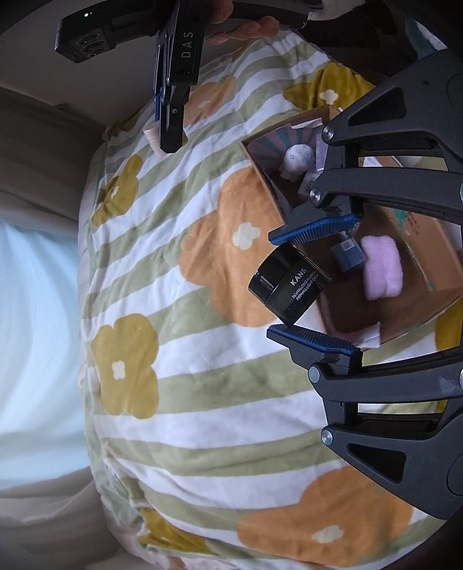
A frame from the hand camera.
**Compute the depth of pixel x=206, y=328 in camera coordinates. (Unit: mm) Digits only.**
386

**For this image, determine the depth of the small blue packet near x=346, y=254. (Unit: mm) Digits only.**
253

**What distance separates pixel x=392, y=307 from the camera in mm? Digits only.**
231

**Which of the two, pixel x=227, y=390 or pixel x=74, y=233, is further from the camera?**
pixel x=74, y=233

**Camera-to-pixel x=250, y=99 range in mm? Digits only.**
422

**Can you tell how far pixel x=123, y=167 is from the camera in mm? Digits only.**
700

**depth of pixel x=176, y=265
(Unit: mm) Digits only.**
461

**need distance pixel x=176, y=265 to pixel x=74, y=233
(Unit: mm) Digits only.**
746

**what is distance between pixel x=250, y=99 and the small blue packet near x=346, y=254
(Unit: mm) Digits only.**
486

